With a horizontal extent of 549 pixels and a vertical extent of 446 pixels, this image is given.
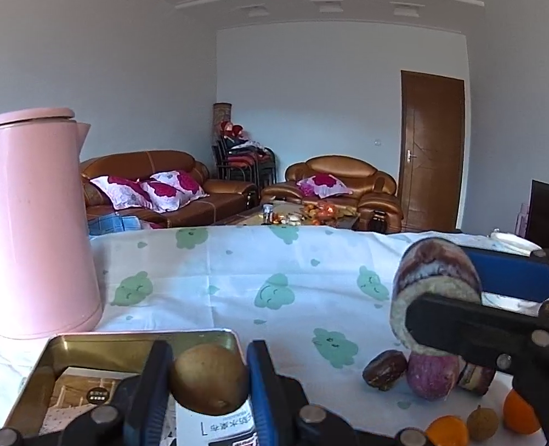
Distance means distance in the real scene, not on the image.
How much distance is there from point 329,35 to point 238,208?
2.833 m

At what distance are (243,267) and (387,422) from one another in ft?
0.898

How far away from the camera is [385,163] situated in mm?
4223

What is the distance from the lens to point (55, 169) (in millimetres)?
254

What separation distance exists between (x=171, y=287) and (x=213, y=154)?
4435 mm

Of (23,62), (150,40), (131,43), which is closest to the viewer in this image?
(23,62)

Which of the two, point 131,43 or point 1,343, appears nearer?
point 1,343

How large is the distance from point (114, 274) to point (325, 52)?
180.23 inches

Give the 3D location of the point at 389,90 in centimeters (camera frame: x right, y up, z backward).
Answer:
(156.8, 175.5, -403.6)

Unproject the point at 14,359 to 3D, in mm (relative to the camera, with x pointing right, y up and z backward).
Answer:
(-238, -122, -223)

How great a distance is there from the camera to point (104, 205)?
2.246 metres

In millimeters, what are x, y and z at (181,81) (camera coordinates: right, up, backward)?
(-1095, 1827, -3881)

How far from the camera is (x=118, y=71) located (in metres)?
2.878

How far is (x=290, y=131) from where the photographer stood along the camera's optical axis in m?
4.510

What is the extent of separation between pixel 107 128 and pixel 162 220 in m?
1.305

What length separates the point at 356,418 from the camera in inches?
8.47

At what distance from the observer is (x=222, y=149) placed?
14.147 feet

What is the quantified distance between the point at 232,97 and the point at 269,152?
3.424ft

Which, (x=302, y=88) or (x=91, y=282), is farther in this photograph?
(x=302, y=88)

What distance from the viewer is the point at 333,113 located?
429.9cm

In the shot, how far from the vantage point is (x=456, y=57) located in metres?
3.645

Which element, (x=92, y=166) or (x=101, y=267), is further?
(x=92, y=166)

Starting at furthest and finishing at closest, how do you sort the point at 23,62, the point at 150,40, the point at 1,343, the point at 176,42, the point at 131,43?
the point at 176,42
the point at 150,40
the point at 131,43
the point at 23,62
the point at 1,343
